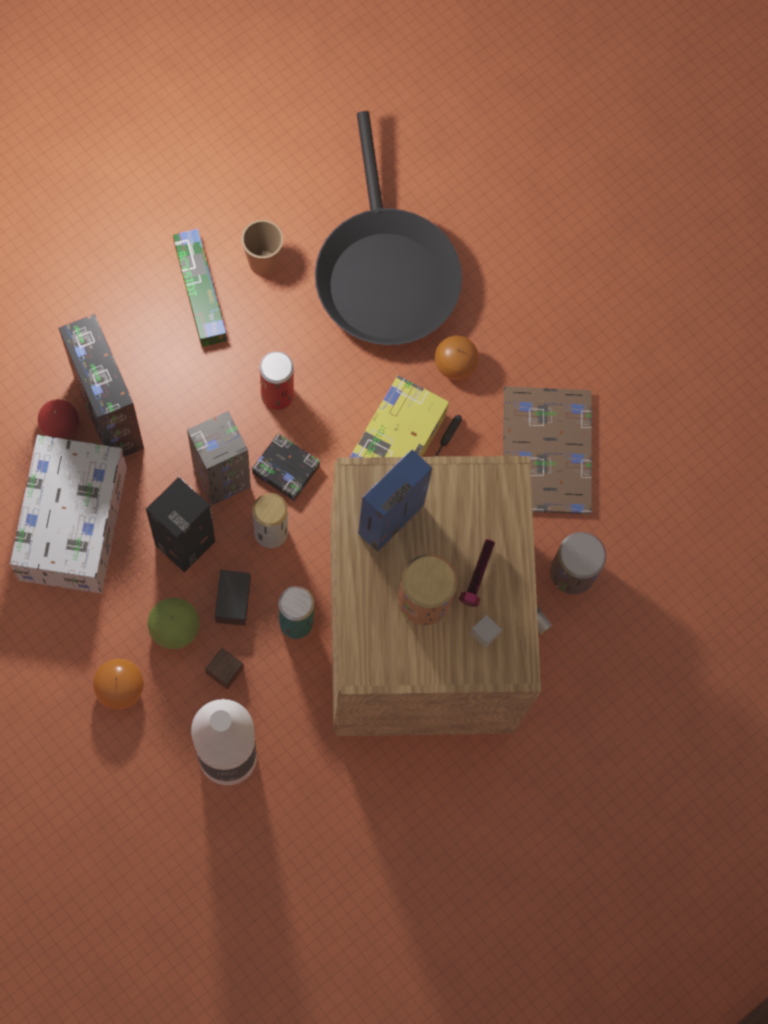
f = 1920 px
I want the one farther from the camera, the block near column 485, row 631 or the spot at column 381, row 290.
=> The spot at column 381, row 290
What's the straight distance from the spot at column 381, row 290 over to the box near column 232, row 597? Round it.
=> 0.6 m
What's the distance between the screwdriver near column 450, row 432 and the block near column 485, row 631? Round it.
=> 0.5 m
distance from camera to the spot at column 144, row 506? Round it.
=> 3.0 m
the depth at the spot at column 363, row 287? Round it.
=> 3.2 m
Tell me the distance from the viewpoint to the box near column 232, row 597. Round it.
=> 3.0 m
